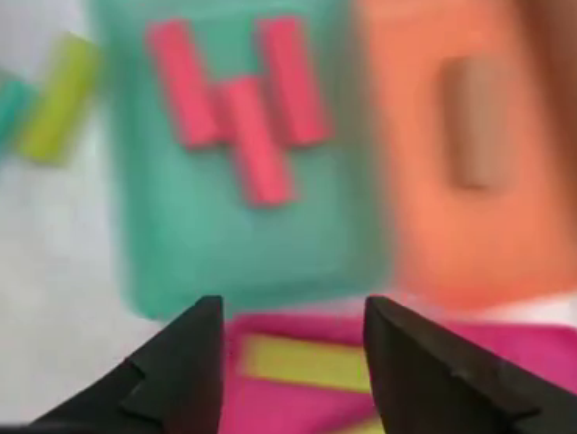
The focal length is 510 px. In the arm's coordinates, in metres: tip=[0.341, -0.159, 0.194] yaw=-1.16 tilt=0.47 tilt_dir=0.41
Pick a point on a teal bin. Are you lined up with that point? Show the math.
Teal bin: pixel (136, 253)
Spot straight below the gripper: (257, 307)
Offset right in the image ≈ -0.068 m
Offset up in the image ≈ 0.030 m
Image right, in the arm's axes = (cos(yaw), sin(yaw)) = (cos(-1.16), sin(-1.16)) = (0.399, -0.917)
Image up, in the arm's axes = (-sin(yaw), cos(yaw)) = (0.917, 0.399)
Move = offset right * image right + offset up * image up = -0.068 * (0.399, -0.917) + 0.030 * (0.917, 0.399) = (0.000, 0.074) m
New position = tip + move = (0.341, -0.159) + (0.000, 0.074) = (0.341, -0.085) m
Length of the move = sqrt(0.000^2 + 0.074^2) = 0.074 m
Lined up (within 0.02 m)? 0.074 >= 0.02, so no
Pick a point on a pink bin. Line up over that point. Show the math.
Pink bin: pixel (557, 366)
Spot straight below the gripper: (257, 307)
Offset right in the image ≈ 0.149 m
Offset up in the image ≈ -0.028 m
Image right, in the arm's axes = (cos(yaw), sin(yaw)) = (cos(-1.16), sin(-1.16)) = (0.399, -0.917)
Image up, in the arm's axes = (-sin(yaw), cos(yaw)) = (0.917, 0.399)
Move = offset right * image right + offset up * image up = 0.149 * (0.399, -0.917) + (-0.028) * (0.917, 0.399) = (0.034, -0.148) m
New position = tip + move = (0.341, -0.159) + (0.034, -0.148) = (0.375, -0.307) m
Length of the move = sqrt(0.034^2 + (-0.148)^2) = 0.152 m
Already lined up (within 0.02 m)? 0.152 >= 0.02, so no
